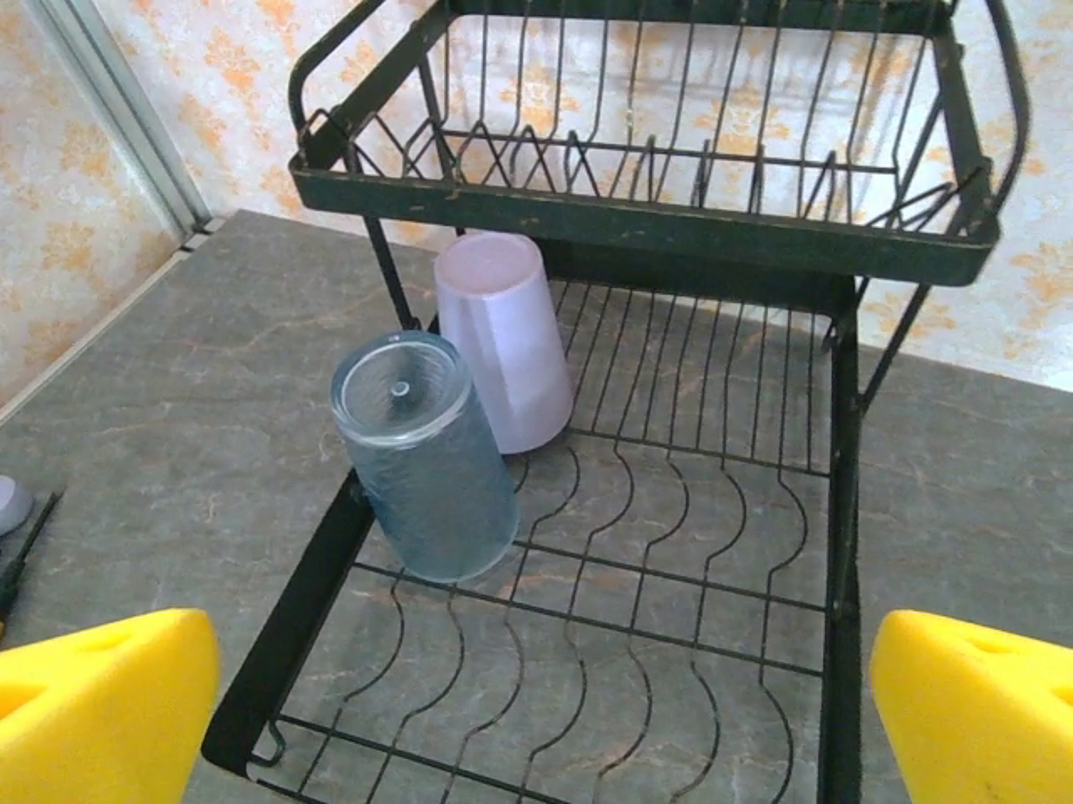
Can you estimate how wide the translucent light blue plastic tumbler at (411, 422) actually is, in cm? approximately 6.7 centimeters
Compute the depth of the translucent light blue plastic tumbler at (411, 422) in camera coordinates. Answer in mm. approximately 293 millimeters
